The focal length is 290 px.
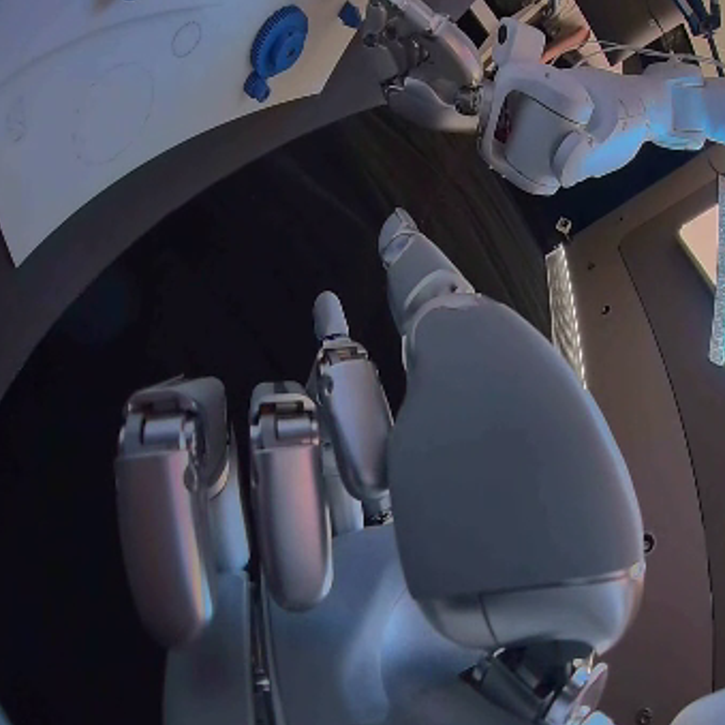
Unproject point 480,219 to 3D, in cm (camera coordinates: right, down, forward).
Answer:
(65.4, -65.8, 146.7)

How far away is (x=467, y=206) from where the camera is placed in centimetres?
140.3

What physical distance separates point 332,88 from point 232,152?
8.20 inches

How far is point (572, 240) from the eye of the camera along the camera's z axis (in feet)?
6.441

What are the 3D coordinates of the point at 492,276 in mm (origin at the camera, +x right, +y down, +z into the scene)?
(682, -365, 1392)

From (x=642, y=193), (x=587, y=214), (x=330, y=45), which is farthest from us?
(x=587, y=214)

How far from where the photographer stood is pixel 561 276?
1908 mm

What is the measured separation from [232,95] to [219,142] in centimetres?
6.7

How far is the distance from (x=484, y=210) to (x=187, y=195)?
1666 millimetres

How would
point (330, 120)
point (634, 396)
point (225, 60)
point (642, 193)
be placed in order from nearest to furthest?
1. point (225, 60)
2. point (330, 120)
3. point (634, 396)
4. point (642, 193)

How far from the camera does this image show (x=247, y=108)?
26.1 cm

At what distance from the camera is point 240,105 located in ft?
0.822

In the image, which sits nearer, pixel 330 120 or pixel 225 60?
pixel 225 60

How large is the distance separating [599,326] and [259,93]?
75.75 inches

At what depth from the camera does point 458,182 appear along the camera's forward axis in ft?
4.667

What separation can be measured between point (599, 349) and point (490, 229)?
880mm

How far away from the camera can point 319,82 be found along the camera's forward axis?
0.333 meters

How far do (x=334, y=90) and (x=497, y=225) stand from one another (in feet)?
5.041

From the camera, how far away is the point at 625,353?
113.8cm

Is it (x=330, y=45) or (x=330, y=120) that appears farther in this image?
(x=330, y=120)

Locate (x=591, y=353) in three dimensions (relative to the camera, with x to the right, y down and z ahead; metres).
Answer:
(1.334, -0.034, 1.347)

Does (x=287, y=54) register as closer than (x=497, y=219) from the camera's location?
Yes

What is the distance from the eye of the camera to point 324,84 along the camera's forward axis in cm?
34.4
